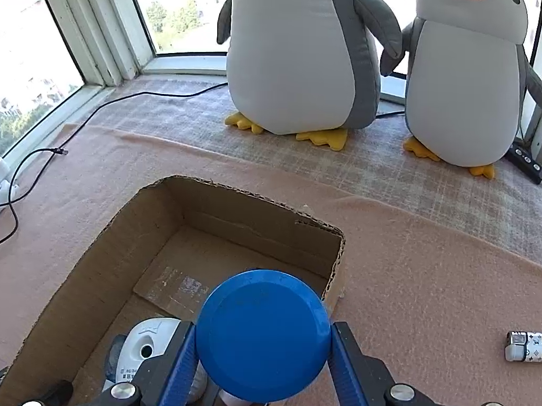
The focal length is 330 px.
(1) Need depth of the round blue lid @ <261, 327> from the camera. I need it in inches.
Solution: About 4.4 in from the camera.
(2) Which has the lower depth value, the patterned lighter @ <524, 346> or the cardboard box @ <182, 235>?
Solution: The closer one is the patterned lighter.
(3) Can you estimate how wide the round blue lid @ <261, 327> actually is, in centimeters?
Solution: Approximately 4.8 cm.
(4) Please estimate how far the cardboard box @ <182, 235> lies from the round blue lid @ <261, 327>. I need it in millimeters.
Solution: Around 196 mm.
